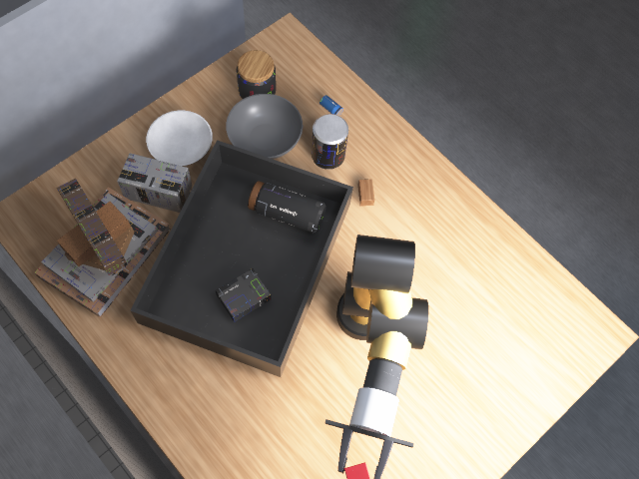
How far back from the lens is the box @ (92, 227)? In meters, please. Roughly 1.37 m from the viewpoint.
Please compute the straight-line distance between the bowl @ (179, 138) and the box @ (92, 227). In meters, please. Straight line: 0.34 m.
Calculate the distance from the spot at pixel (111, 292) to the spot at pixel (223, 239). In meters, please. Estimated: 0.24 m.
